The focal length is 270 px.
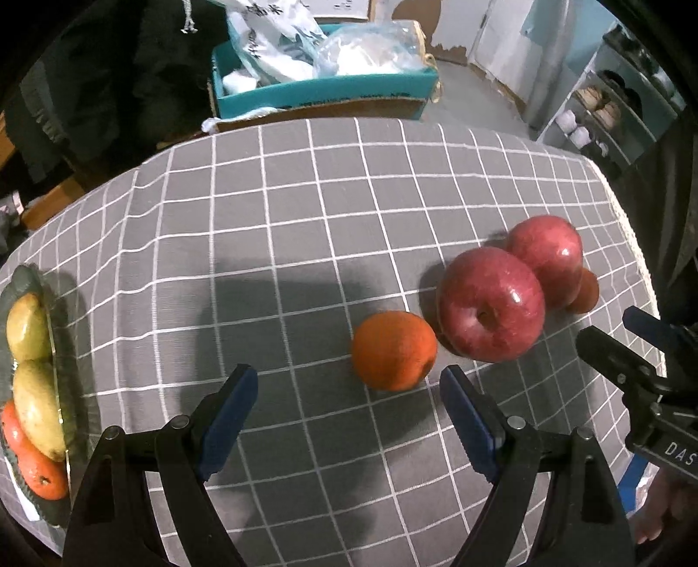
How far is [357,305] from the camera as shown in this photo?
6.75 inches

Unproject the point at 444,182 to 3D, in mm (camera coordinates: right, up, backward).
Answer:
(85, 97, -209)

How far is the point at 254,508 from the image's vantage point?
0.368ft

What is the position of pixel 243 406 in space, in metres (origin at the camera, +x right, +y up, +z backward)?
(-0.039, -0.043, -0.090)

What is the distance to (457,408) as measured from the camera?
8.8 centimetres

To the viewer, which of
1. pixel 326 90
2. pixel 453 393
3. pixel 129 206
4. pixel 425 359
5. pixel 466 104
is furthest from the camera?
pixel 466 104

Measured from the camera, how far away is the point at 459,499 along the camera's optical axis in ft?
0.420

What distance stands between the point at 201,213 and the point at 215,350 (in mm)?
98

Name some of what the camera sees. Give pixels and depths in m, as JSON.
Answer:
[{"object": "checked cloth", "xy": [306, 210], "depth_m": 0.184}]

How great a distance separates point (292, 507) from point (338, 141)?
0.265 meters

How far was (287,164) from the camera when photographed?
7.43 inches

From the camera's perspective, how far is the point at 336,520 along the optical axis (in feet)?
0.391

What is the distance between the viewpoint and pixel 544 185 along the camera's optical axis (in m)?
0.228

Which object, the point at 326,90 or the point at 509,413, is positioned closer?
the point at 509,413

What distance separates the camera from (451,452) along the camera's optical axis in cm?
14.5

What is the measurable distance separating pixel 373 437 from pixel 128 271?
196mm

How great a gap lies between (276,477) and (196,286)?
0.412 ft

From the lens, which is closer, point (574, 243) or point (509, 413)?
point (574, 243)
